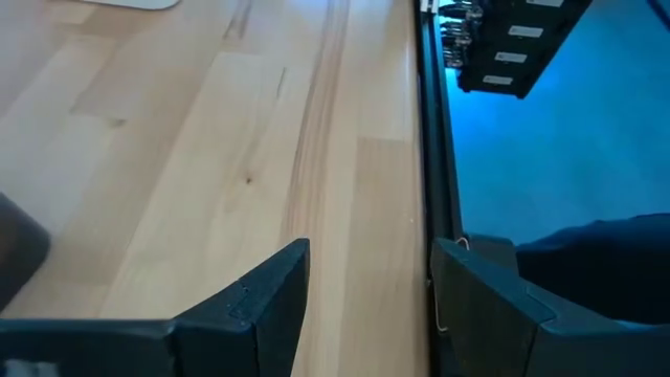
| camera range to the spot at (486, 156) (cm) | 133.7 |
| camera range to the spot at (51, 335) (cm) | 3.5 |
| camera range to the spot at (179, 224) (cm) | 22.9 |
| camera range to the spot at (589, 61) (cm) | 171.1 |
| camera range to the spot at (426, 179) (cm) | 26.1 |
| camera range to the spot at (61, 16) (cm) | 34.0 |
| lens-to-spot at (253, 136) distance (cm) | 27.1 |
| distance the spot at (486, 156) to the spot at (426, 179) (cm) | 120.2 |
